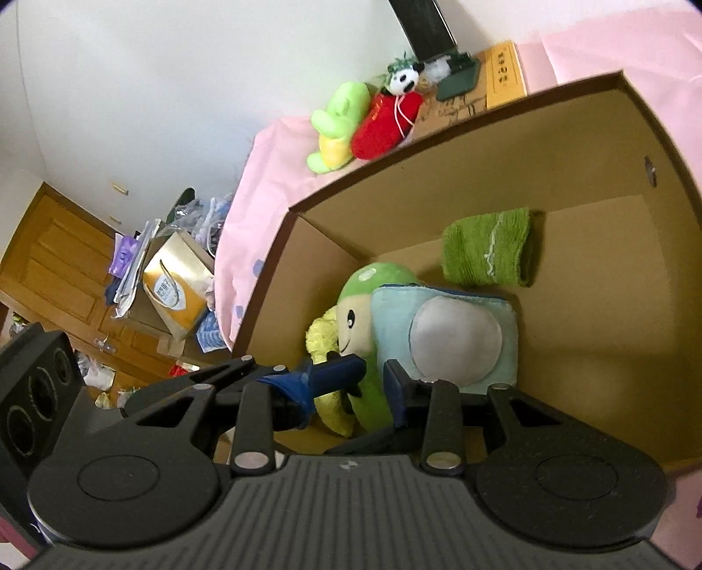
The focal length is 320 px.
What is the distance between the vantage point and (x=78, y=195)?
1.48 meters

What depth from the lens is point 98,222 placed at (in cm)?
175.4

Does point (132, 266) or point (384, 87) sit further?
point (132, 266)

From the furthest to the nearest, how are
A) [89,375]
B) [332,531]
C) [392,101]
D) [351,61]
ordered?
[89,375] → [351,61] → [392,101] → [332,531]

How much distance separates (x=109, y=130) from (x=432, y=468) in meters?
1.33

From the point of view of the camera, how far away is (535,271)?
0.22 metres

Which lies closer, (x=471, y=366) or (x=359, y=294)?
(x=471, y=366)

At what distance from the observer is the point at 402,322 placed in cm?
18.3

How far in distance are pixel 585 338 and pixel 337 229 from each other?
9.88 inches

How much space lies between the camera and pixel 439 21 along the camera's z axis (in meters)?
0.34

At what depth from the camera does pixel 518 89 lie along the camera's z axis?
310 mm

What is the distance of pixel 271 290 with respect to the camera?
294 mm

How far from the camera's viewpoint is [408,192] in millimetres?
262

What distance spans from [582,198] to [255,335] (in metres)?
0.30

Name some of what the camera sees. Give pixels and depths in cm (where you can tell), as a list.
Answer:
- red plush (386, 122): 45.5 cm
- green-headed plush doll (373, 285)
- folded green towel (487, 250): 22.4 cm
- brown cardboard box (461, 145): 20.5 cm
- small panda (404, 79): 41.8 cm
- green-yellow plush (338, 127): 48.2 cm

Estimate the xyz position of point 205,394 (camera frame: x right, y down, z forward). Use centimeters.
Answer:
(-3.9, 3.0, 7.9)

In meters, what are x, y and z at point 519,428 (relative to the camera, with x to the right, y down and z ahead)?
(0.039, 0.033, 0.064)

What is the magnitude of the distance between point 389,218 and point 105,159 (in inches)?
55.40
